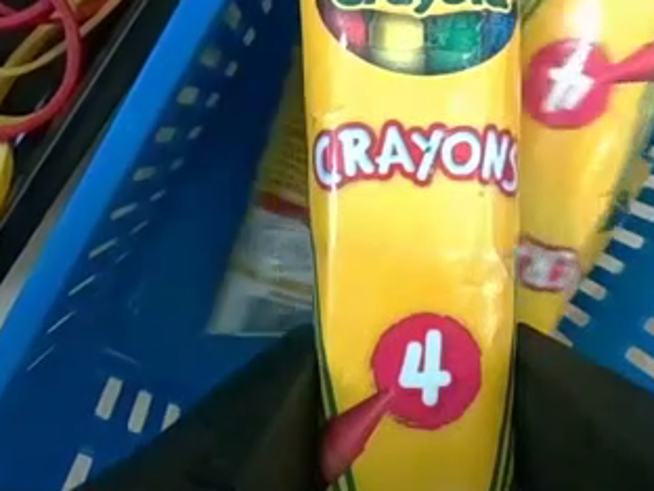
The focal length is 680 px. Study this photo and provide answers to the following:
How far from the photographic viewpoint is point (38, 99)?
0.13m

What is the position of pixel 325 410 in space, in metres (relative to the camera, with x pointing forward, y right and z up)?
(0.087, 0.000, -0.021)

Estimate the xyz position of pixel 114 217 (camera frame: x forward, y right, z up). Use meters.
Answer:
(0.100, -0.031, 0.004)

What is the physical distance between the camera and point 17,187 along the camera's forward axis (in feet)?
0.42

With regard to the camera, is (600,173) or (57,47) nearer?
(600,173)

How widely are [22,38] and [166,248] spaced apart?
0.05m

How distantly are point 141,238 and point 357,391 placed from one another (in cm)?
7.6

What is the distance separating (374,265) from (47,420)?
0.08 meters

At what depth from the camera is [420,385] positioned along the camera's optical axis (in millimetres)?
84

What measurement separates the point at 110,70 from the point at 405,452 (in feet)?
0.29

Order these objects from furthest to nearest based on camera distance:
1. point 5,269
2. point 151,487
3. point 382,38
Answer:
point 5,269, point 382,38, point 151,487

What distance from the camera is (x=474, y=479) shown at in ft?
0.28

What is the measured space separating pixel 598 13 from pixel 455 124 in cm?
3.8

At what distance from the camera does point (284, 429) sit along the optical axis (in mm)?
74

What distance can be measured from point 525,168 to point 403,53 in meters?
0.03

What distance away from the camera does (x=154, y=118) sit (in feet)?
0.29

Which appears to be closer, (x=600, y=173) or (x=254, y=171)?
(x=600, y=173)

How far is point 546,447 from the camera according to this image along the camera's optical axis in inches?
3.35

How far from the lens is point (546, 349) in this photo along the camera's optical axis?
9.3 cm

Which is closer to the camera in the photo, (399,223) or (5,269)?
(399,223)

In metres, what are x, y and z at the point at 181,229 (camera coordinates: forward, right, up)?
(0.148, -0.031, 0.003)

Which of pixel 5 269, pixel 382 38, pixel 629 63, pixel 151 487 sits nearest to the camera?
pixel 151 487

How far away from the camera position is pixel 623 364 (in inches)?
5.35
